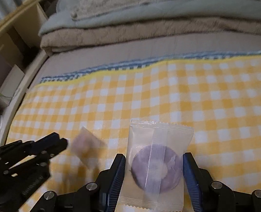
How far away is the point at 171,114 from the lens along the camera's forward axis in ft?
0.79

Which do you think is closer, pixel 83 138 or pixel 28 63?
pixel 83 138

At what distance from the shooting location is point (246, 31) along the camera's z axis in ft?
1.10

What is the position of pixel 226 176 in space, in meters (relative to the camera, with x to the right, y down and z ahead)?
(0.132, 0.097, 0.159)

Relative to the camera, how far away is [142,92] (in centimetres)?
29.5

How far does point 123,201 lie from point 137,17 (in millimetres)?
479

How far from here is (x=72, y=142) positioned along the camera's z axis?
27.7 cm

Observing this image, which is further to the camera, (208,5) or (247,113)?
(208,5)

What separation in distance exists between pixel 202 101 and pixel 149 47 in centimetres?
25.1

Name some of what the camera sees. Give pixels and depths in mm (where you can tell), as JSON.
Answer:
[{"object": "purple ring sweet", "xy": [155, 166]}, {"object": "cloth", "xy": [228, 105], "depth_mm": 213}]

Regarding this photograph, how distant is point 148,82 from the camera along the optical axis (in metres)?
0.30

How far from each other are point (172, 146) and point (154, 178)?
30 millimetres

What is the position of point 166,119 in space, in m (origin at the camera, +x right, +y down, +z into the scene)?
(0.059, 0.022, 0.240)

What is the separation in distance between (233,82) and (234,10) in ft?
0.97

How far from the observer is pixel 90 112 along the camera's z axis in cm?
31.0

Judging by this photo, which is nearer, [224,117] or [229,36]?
[224,117]

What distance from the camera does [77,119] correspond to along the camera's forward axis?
0.31 metres

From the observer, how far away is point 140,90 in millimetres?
300
